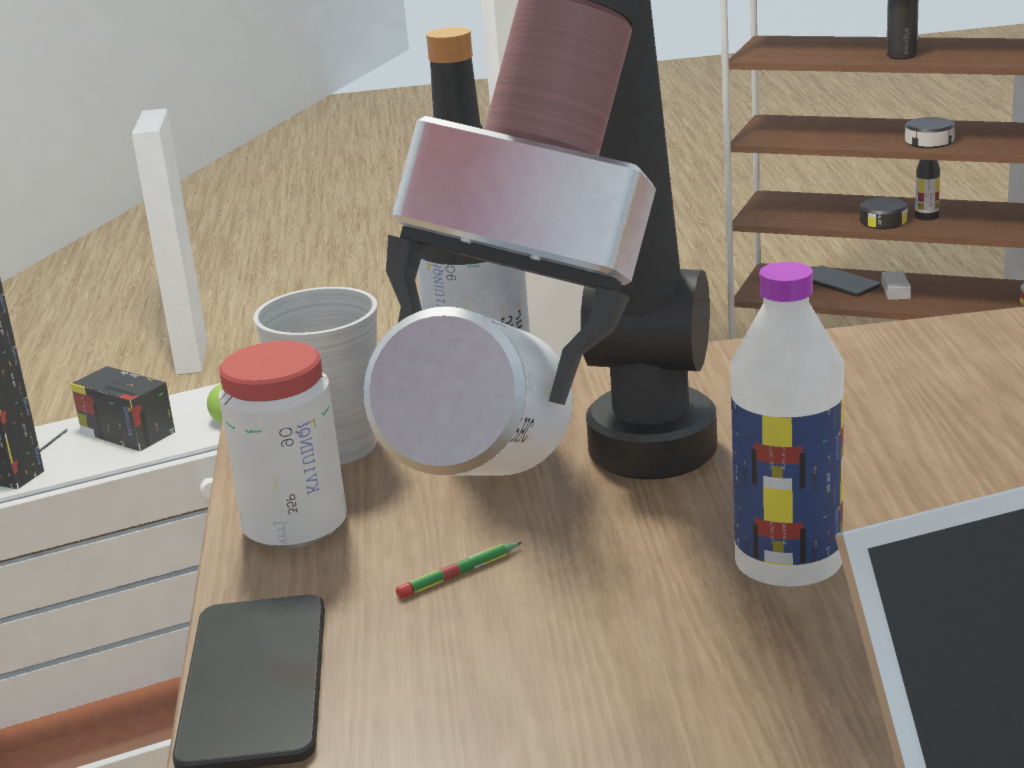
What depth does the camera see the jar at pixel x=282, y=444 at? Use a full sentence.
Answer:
The jar at pixel x=282, y=444 appears at a camera distance of 1.033m.
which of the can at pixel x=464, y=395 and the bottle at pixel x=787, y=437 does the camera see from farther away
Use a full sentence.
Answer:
Of the can at pixel x=464, y=395 and the bottle at pixel x=787, y=437, the more remote from the camera is the bottle.
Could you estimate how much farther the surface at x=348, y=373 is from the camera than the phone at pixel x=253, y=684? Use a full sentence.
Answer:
The distance from the camera to the surface at x=348, y=373 exceeds that to the phone at pixel x=253, y=684 by 0.223m.
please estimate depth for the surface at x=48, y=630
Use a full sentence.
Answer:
The surface at x=48, y=630 appears at a camera distance of 2.129m.
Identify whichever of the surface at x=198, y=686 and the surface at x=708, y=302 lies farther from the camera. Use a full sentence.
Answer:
When the surface at x=198, y=686 and the surface at x=708, y=302 are compared by camera distance, the farther is the surface at x=708, y=302.
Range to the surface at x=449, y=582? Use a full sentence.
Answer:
Seen from the camera, the surface at x=449, y=582 lies at a depth of 1.016m.
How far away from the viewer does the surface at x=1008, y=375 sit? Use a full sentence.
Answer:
In this image, the depth of the surface at x=1008, y=375 is roughly 1.221m.
